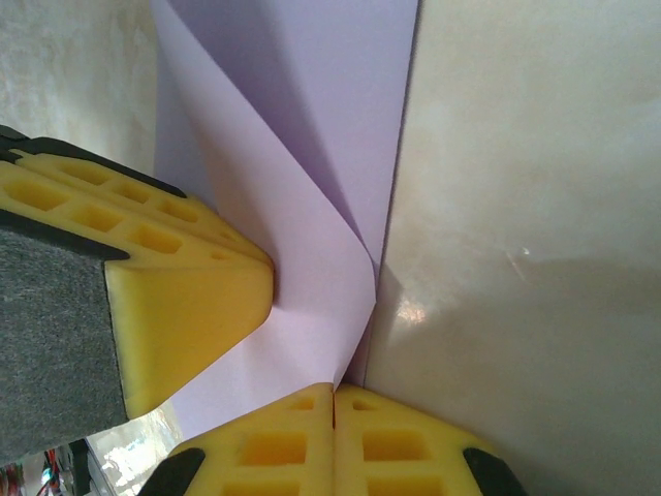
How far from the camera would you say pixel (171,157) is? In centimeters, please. I'd say 13.3 cm.
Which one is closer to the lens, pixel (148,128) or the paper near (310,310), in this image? The paper near (310,310) is closest.
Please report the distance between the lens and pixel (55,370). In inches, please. It's 2.9 in away.
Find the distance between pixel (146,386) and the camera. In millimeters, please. Roughly 80 mm.
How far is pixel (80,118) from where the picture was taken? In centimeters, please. Roughly 19.2 cm from the viewpoint.
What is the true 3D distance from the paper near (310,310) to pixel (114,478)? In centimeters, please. My estimate is 25.2 cm.
